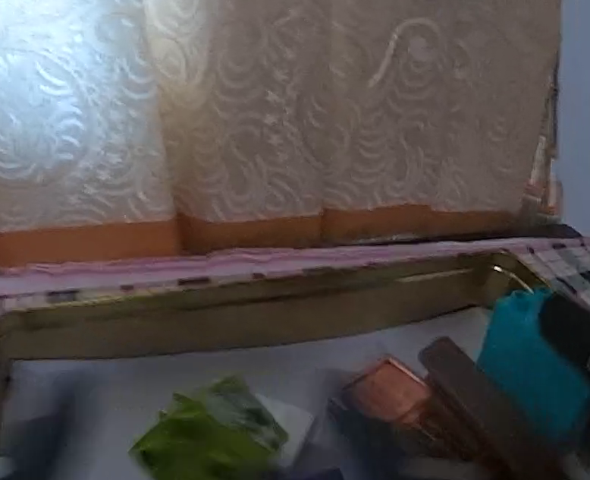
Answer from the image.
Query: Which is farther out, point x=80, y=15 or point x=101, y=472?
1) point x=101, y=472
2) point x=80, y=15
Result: 2) point x=80, y=15
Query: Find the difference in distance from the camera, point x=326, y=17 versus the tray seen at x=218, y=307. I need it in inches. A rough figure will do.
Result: 2 inches.
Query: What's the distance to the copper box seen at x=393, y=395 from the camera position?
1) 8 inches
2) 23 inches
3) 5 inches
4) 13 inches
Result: 1) 8 inches
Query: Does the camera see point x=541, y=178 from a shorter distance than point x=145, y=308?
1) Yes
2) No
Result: 2) No
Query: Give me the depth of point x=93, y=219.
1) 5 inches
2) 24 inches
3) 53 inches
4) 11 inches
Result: 4) 11 inches
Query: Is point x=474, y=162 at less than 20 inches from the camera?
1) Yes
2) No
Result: 1) Yes
